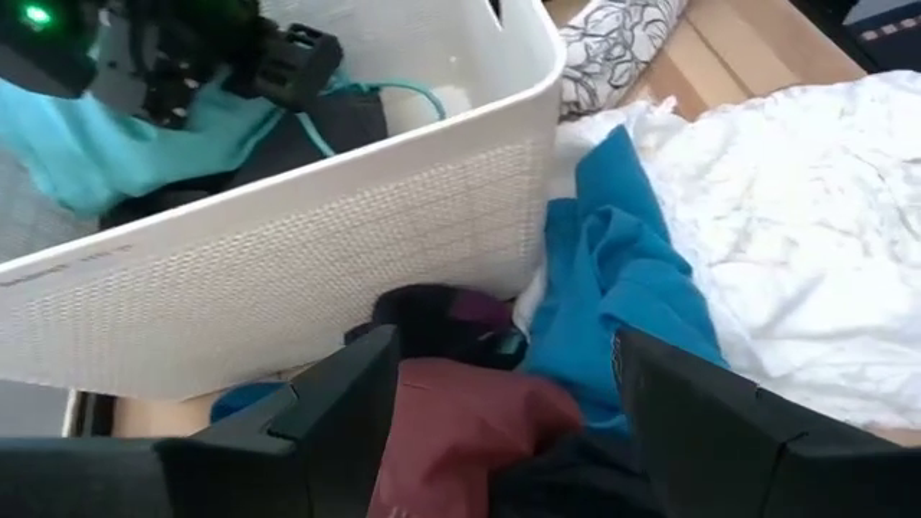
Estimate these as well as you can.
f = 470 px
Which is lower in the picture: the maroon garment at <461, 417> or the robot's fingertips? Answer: The maroon garment at <461, 417>.
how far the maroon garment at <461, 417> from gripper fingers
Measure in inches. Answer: 5.6 inches.
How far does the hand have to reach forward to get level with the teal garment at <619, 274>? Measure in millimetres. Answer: 167 millimetres.
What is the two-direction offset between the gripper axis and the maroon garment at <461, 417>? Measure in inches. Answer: Left: 0.5 inches, down: 3.9 inches.
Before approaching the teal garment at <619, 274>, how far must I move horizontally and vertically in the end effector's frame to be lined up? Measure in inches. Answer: Right: 3.3 inches, down: 1.9 inches.
